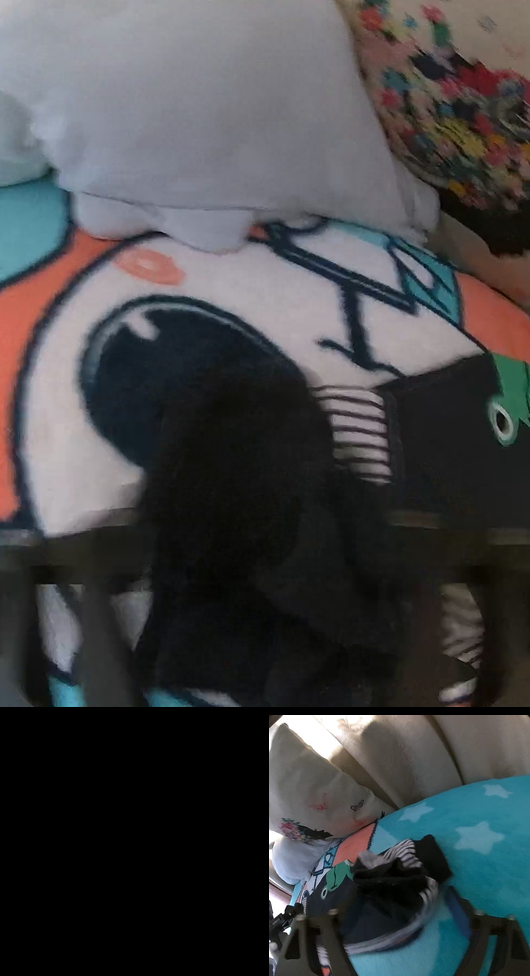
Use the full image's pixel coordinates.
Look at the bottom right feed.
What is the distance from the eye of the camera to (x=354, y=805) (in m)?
0.232

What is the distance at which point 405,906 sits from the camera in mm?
96

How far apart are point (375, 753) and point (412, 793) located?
110 mm

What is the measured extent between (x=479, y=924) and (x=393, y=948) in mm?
107

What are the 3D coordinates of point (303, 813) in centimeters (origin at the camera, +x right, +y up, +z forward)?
(-19.7, 6.7, 19.1)

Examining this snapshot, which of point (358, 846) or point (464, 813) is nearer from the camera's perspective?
point (464, 813)

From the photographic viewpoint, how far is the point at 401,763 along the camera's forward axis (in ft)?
0.613

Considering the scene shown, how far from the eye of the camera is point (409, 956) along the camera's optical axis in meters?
0.095

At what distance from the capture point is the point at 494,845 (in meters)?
0.122

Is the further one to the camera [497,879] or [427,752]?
[427,752]

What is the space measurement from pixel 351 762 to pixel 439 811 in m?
0.189

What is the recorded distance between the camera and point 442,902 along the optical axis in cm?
11.9

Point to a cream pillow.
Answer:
(307,789)

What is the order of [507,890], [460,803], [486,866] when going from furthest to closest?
[460,803] > [486,866] > [507,890]

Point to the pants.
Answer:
(387,892)

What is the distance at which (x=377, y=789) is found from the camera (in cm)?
23.3

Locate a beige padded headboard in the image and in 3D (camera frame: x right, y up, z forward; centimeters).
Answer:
(427,751), at (4.2, 14.9, 15.0)

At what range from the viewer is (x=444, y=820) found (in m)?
0.185

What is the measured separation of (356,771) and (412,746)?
11.5 centimetres

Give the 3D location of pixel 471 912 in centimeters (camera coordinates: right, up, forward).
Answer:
(4.8, -4.5, 6.3)
